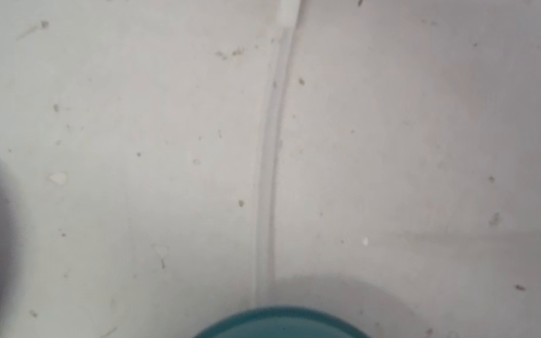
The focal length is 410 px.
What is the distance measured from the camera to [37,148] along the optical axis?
112 millimetres

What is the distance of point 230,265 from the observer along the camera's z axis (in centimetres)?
10.7

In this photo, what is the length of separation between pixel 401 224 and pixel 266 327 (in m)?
0.047

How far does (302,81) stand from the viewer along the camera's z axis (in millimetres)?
119

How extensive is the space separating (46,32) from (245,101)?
0.199ft

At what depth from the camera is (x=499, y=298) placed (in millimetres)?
108

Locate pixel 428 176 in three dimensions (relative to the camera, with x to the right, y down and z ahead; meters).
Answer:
(0.043, 0.003, 0.114)

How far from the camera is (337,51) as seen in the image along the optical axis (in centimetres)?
12.1

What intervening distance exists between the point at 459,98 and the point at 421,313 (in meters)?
0.057

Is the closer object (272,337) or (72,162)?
(272,337)

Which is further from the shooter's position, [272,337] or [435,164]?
[435,164]

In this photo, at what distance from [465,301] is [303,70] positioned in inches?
2.91

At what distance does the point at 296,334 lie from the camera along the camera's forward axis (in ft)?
0.288

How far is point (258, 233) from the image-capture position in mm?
109

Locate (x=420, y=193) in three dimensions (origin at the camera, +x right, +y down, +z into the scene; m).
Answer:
(0.041, 0.007, 0.113)

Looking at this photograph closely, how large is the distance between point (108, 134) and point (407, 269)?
8.9cm

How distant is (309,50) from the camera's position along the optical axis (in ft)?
0.397

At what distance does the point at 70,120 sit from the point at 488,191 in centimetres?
11.8

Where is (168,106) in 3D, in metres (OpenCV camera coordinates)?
(-0.029, -0.016, 0.116)

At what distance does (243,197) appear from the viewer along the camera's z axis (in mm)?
111

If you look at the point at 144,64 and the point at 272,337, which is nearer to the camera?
the point at 272,337
